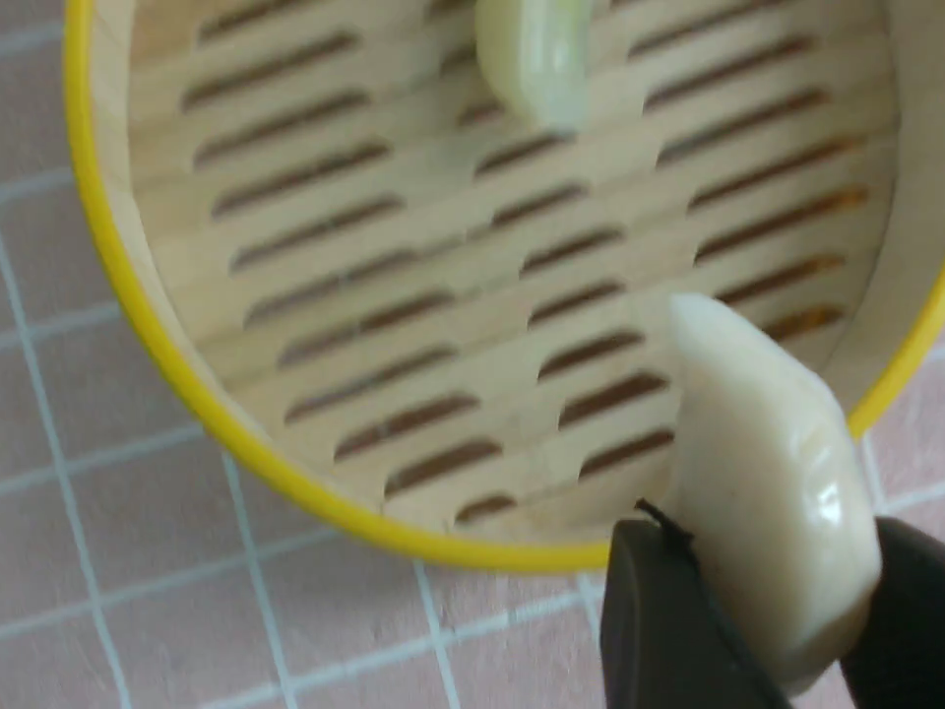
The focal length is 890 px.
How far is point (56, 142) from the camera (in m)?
0.264
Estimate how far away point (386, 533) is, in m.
0.209
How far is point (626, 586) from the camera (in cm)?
10.3
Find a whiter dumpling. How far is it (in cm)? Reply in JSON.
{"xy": [768, 488], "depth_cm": 10.0}
